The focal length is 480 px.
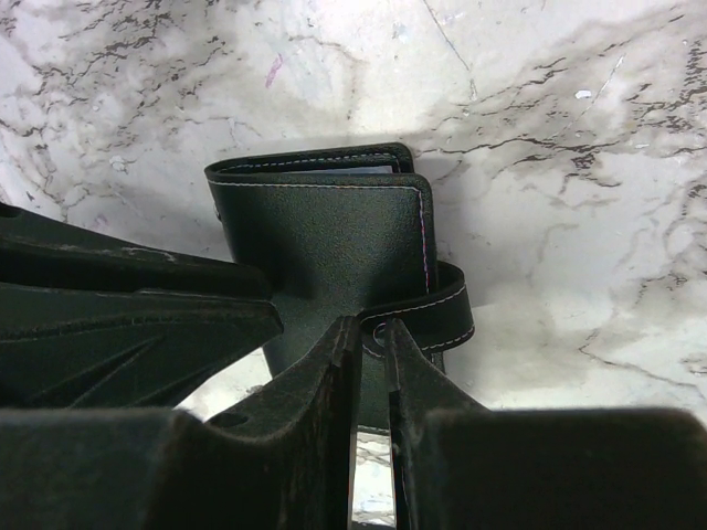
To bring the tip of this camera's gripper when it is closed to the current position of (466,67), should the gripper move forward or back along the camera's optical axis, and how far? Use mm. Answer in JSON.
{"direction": "back", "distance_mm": 21}

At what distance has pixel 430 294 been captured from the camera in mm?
146

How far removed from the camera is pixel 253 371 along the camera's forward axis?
23.0 cm

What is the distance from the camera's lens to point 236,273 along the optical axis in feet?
0.533

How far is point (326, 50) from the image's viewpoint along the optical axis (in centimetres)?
14.0

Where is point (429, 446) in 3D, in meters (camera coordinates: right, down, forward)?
(0.005, 0.013, 0.034)

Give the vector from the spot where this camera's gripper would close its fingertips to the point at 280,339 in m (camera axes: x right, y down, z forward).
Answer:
(-0.034, 0.009, 0.041)

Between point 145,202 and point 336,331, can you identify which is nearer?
point 336,331

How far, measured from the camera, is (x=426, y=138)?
142 mm

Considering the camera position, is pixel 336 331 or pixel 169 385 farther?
pixel 169 385

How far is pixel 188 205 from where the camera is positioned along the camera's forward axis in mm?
191

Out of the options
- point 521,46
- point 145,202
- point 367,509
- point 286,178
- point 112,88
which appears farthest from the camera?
point 367,509

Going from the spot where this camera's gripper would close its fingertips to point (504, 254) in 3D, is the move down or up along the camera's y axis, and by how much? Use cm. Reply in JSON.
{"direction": "up", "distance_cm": 2.3}

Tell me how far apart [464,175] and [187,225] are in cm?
11.4

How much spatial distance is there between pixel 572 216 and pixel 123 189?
0.558 ft

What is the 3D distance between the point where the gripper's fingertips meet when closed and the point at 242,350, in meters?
0.043

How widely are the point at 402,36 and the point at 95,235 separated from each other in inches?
4.21

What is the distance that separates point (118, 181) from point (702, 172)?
7.93 inches

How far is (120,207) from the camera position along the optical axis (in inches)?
8.09

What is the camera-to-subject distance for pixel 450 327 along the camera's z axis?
148 mm

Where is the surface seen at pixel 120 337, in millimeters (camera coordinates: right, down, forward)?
(-63, 20, 134)

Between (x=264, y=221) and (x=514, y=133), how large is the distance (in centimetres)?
8.3

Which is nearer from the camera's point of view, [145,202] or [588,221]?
[588,221]

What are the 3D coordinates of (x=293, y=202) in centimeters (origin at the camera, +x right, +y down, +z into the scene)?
(-1.8, -1.9, 15.1)

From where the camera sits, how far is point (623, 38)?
111mm

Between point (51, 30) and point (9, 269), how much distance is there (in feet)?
0.302

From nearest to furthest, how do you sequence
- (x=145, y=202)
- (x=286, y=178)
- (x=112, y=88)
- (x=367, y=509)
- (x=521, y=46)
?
(x=521, y=46) → (x=286, y=178) → (x=112, y=88) → (x=145, y=202) → (x=367, y=509)
